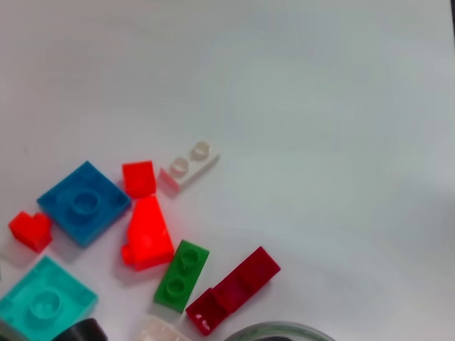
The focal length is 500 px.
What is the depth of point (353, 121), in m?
0.320
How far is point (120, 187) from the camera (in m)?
0.267
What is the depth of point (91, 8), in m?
0.323
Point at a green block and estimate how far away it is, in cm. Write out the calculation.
Position in the image: (180, 272)
Opposite edges: (167, 306), (195, 244)
Size in the image = sqrt((195 - 167)**2 + (306 - 244)**2) = 68 px
True size ~ 3.2 cm
Depth = focal length * true size / size in the image = 500 * 3.2 / 68 = 23.5 cm
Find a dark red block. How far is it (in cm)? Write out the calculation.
Position in the image: (233, 290)
Opposite edges: (194, 324), (271, 258)
Size in the image = sqrt((271 - 194)**2 + (324 - 258)**2) = 101 px
True size ~ 4.8 cm
Depth = focal length * true size / size in the image = 500 * 4.8 / 101 = 23.8 cm
